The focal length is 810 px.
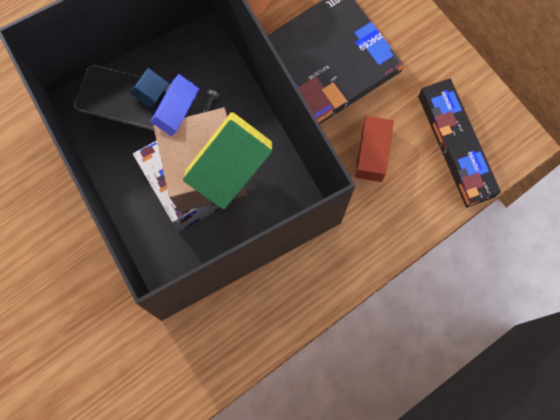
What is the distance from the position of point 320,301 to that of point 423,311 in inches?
35.01

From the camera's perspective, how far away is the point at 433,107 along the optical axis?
1.207 meters

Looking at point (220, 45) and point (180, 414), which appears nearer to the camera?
point (180, 414)

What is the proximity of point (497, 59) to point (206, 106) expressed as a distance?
69.6 centimetres

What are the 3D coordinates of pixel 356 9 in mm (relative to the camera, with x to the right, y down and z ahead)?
(119, -311, 1250)

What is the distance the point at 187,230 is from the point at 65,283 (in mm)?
194

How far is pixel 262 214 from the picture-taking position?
1.202 m

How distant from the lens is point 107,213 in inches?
46.23

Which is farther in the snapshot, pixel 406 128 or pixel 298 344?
pixel 406 128

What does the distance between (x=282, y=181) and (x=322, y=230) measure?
102 mm

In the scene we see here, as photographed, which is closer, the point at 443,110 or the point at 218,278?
the point at 218,278

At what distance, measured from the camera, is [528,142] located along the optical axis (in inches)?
48.58

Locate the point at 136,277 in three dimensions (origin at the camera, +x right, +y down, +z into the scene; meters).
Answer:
(-0.194, 0.092, 1.094)

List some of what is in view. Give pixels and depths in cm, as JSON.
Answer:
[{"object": "box", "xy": [458, 143], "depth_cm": 119.5}, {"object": "cube", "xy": [149, 87], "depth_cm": 111.9}]

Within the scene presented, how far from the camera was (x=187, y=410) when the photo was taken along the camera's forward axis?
1.140 m

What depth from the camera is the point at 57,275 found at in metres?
1.182

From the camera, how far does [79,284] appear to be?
1.179 m

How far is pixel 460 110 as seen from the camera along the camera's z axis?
3.958 ft
